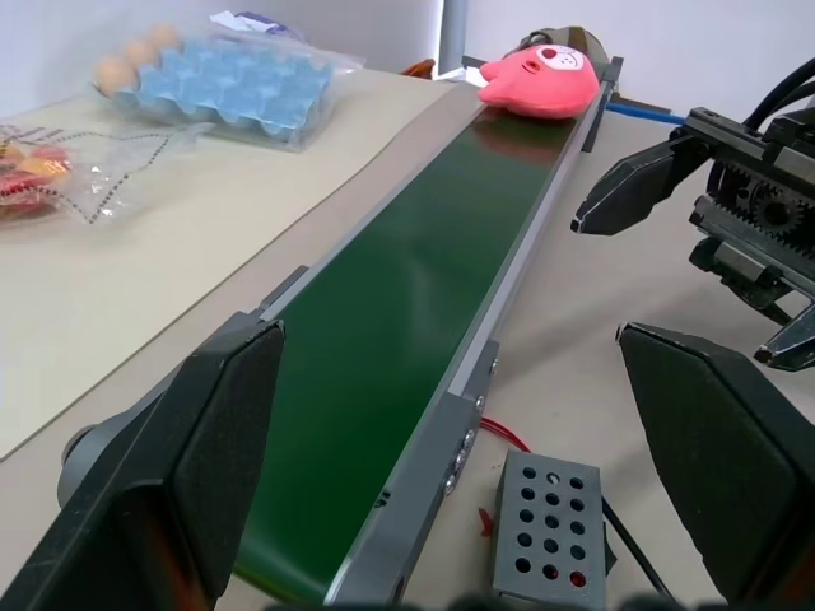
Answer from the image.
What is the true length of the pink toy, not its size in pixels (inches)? 3.6 inches
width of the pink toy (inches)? 2.4 inches
